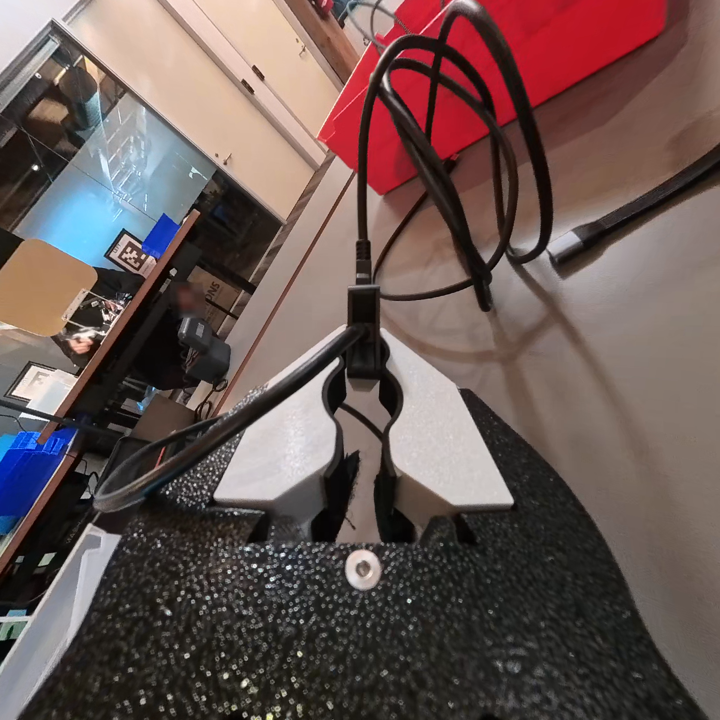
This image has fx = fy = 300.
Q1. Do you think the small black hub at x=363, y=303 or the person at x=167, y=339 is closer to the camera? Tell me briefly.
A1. The small black hub is in front.

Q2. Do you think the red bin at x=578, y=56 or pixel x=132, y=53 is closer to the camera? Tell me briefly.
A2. The red bin at x=578, y=56 is in front.

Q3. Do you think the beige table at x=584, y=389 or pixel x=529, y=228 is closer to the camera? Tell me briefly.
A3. The beige table at x=584, y=389 is in front.

